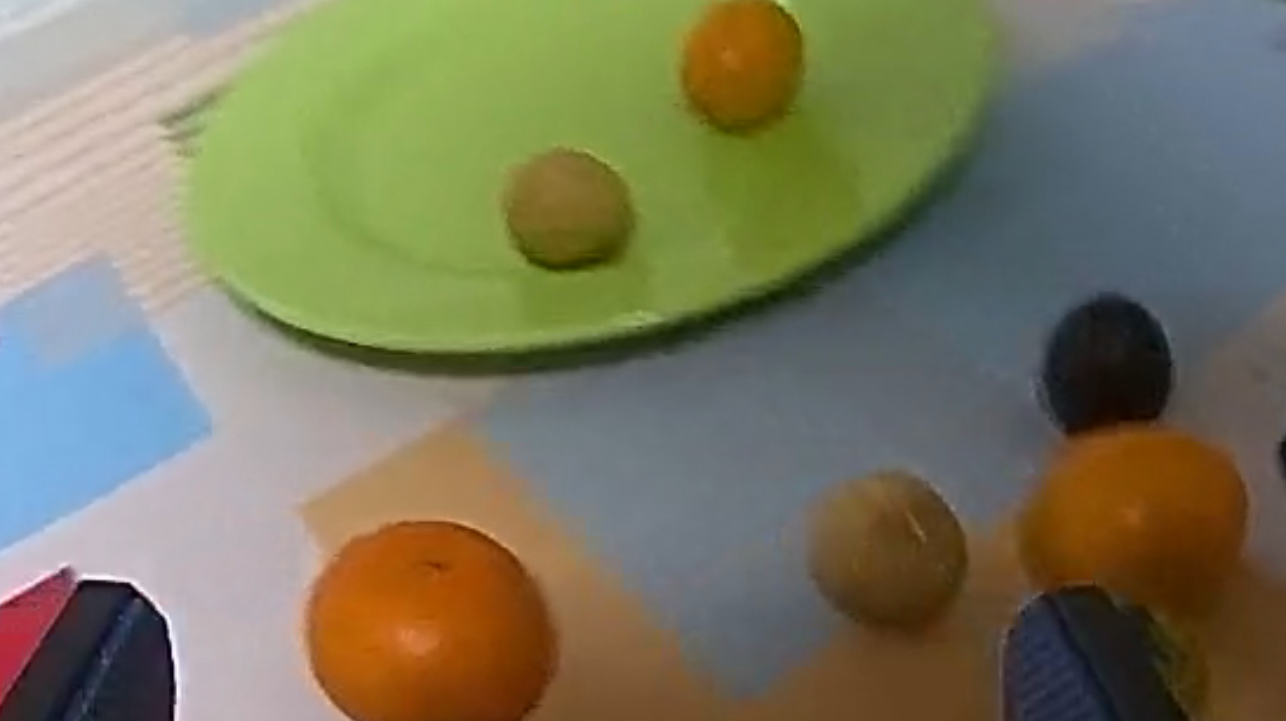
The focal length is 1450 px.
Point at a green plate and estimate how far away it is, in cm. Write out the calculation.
Location: (370, 144)
Opposite edges: (183, 228), (1000, 24)
Size in pixels = √((1000 - 183)² + (228 - 24)²) = 842 px
True size ≈ 21.4 cm
Distance from the camera = focal length · true size / size in pixels = 1450 · 21.4 / 842 = 36.9 cm
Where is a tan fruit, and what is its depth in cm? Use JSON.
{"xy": [887, 550], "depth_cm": 22.8}
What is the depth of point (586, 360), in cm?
31.6
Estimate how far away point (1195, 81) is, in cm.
35.0
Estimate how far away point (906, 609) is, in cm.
22.9
